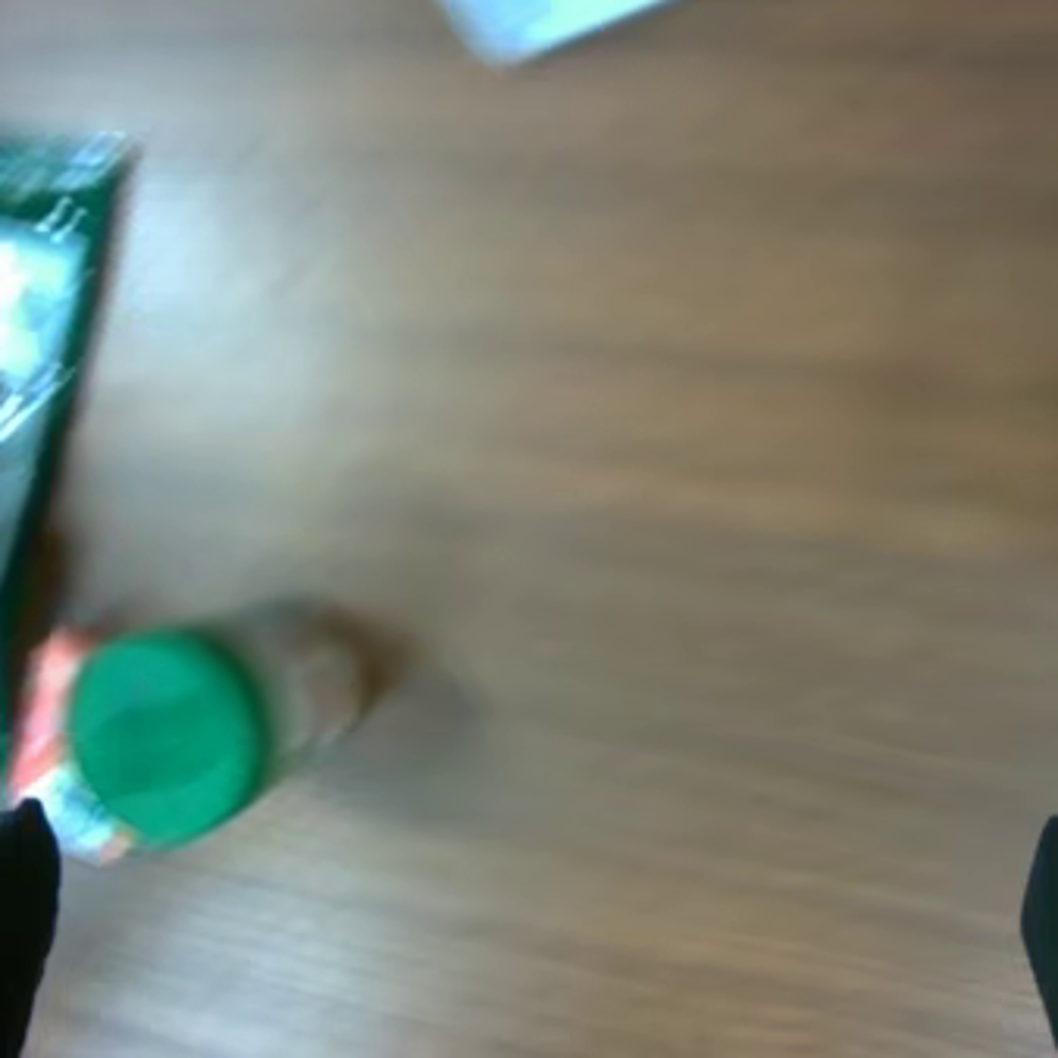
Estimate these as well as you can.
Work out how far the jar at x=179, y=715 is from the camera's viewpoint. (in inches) 11.7
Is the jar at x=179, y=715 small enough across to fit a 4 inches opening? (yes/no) yes
